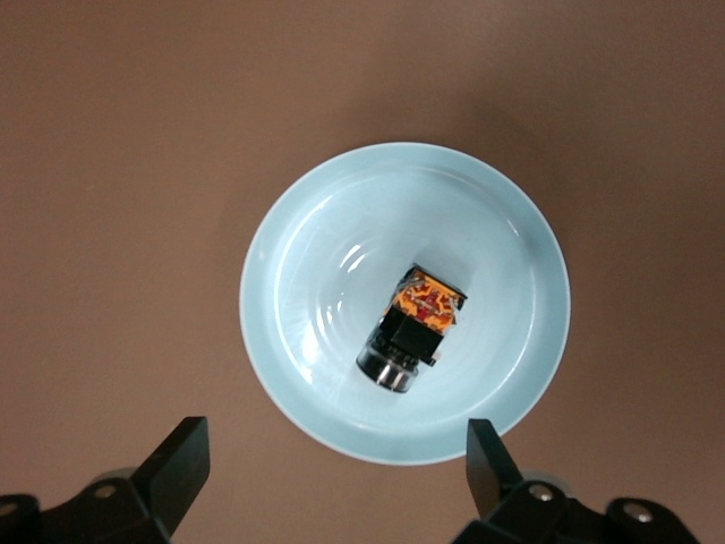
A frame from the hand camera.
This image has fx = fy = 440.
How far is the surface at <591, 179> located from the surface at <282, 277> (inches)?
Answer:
About 7 inches, straight-line.
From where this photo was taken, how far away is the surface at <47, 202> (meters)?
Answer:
I'd say 0.27 meters.
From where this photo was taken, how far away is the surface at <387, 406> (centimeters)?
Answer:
Looks like 27 centimeters.
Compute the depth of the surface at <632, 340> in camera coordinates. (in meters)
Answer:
Roughly 0.26 meters from the viewpoint.
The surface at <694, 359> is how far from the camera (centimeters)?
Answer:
The camera is 25 centimeters from the surface at <694, 359>.
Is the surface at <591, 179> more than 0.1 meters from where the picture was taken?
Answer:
yep
